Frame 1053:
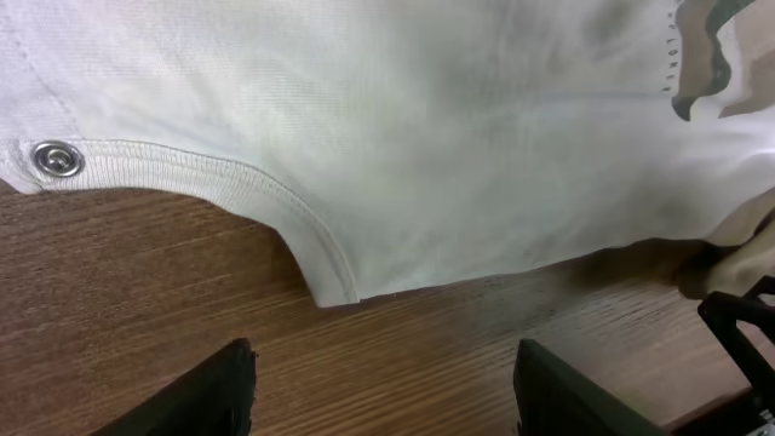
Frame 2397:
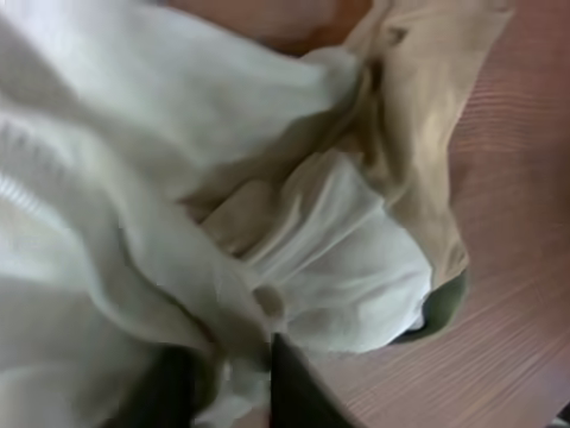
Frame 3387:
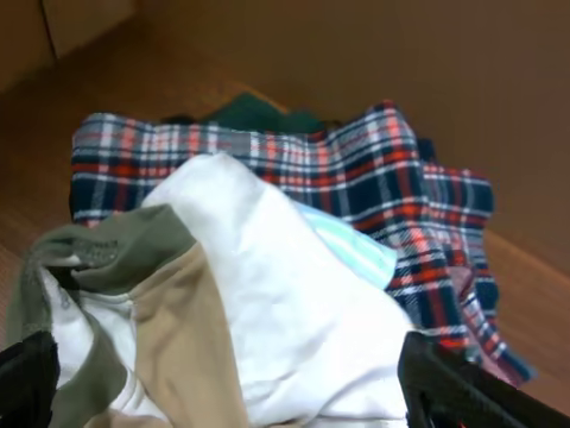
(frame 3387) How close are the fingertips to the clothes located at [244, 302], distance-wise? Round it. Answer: 0.05 m.
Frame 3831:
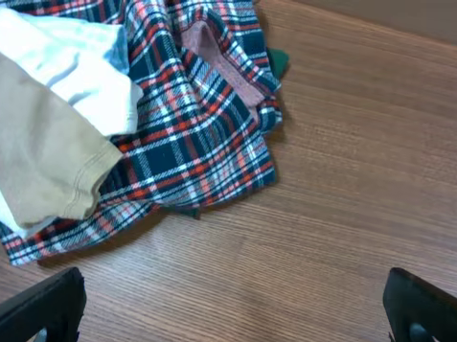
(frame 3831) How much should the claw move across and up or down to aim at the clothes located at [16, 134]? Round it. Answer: 0.15 m to the left, 0.01 m up.
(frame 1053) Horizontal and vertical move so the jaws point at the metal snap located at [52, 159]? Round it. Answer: 0.08 m to the left, 0.04 m up.
